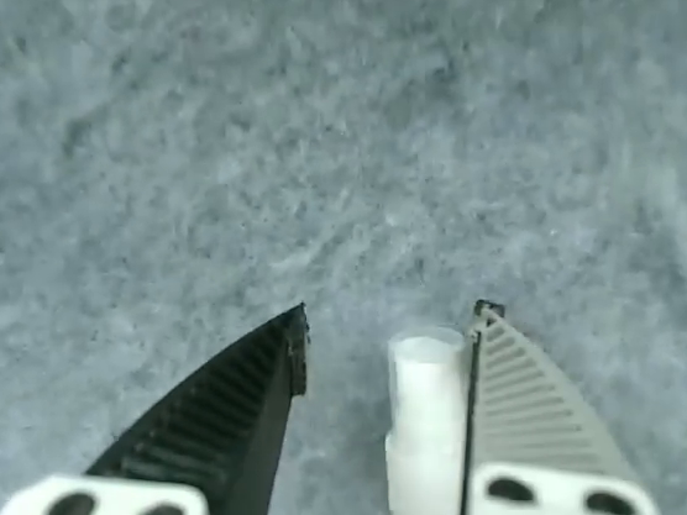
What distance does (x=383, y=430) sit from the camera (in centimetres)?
13.9

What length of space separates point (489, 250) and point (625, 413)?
0.168ft

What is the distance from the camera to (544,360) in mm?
110

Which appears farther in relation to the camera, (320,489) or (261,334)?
(320,489)

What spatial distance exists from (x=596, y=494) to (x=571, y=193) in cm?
6.4

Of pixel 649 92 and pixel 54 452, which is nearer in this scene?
pixel 649 92

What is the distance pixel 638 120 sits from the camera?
0.115m

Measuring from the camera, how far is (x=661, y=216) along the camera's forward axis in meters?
0.120

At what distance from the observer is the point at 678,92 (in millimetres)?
113

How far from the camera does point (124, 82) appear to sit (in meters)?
0.118

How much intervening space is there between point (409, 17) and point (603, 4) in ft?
0.122

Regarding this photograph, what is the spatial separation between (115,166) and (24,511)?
7.5 centimetres

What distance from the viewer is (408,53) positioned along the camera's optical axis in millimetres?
113

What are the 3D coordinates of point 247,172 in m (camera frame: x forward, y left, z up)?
(0.123, 0.021, 0.019)

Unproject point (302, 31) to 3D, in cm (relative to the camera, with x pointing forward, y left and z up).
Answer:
(11.3, 0.8, 4.6)

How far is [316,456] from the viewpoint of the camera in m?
0.143

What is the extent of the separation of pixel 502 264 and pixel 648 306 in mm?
33

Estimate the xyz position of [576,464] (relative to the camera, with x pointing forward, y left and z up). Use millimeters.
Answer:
(83, -34, -30)

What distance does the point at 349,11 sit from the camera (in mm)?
111

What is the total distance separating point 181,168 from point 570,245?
8.7 centimetres

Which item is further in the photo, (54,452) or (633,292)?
(54,452)
